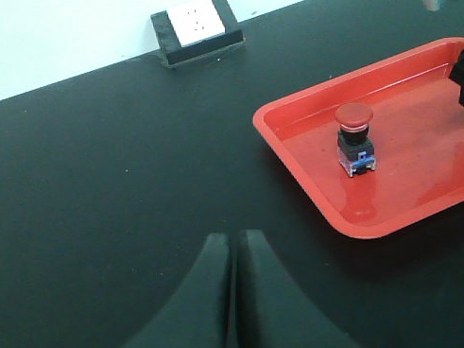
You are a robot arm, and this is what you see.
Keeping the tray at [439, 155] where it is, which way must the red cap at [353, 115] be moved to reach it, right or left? right
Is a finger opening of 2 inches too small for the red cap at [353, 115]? No.
